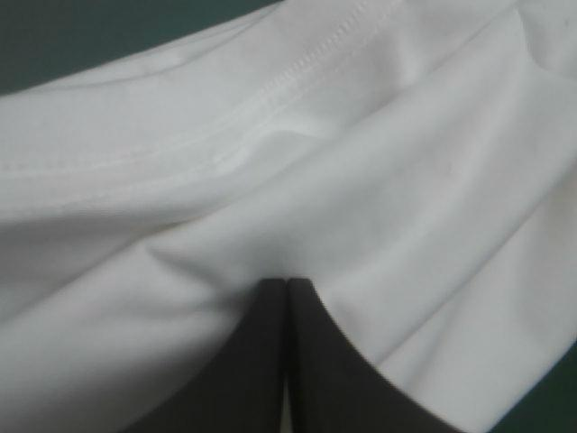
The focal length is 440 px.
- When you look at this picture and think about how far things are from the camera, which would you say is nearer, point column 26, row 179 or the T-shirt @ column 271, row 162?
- Point column 26, row 179.
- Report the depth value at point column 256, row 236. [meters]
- 0.116 meters.
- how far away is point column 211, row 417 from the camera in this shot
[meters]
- 0.061 meters.
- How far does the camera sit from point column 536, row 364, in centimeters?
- 15.6 centimeters.
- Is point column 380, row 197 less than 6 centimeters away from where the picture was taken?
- No.
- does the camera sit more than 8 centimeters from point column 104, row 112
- Yes.
